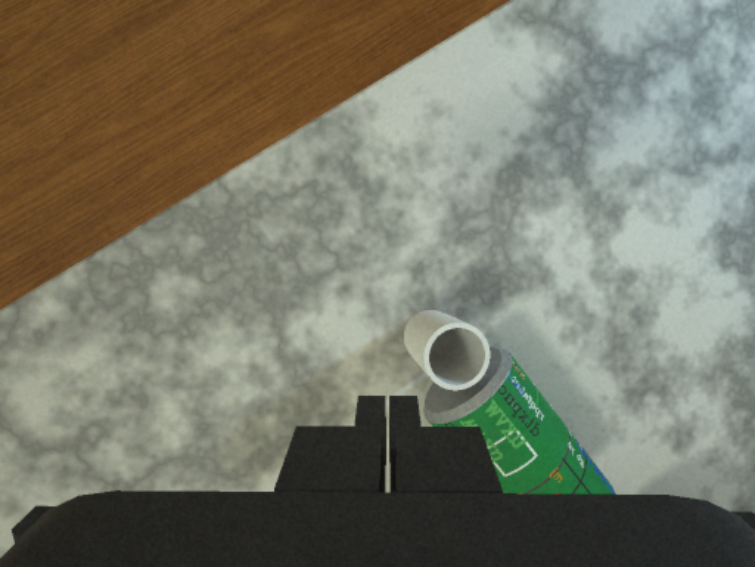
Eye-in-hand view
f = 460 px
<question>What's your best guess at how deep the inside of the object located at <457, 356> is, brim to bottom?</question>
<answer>5.4 centimeters</answer>
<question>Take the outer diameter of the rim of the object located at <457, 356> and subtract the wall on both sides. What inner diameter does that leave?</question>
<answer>3.2 centimeters</answer>
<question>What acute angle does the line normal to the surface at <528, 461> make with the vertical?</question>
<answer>4 degrees</answer>
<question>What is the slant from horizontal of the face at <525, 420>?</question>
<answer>20 degrees</answer>
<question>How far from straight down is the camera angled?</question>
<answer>9 degrees</answer>
